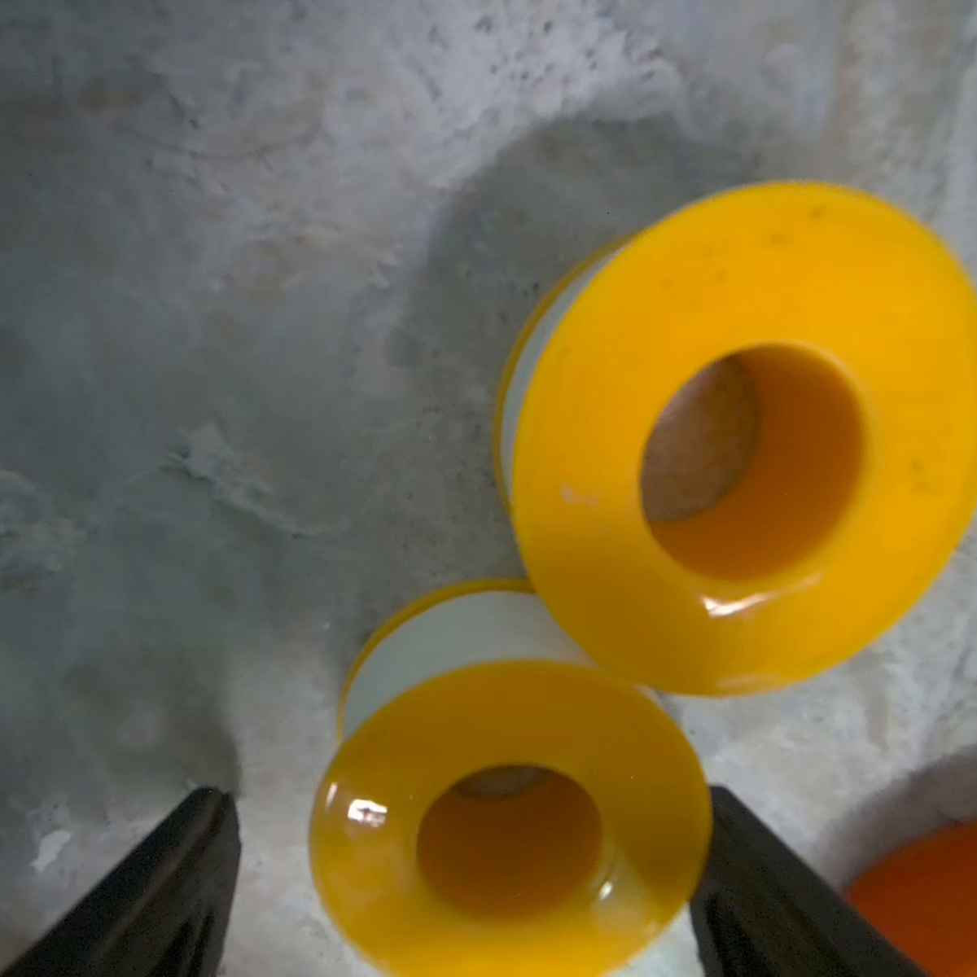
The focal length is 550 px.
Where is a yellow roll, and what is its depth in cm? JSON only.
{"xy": [536, 869], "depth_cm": 8.9}
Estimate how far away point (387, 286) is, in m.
0.08
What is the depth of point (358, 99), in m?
0.08
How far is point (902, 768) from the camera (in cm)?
10.7
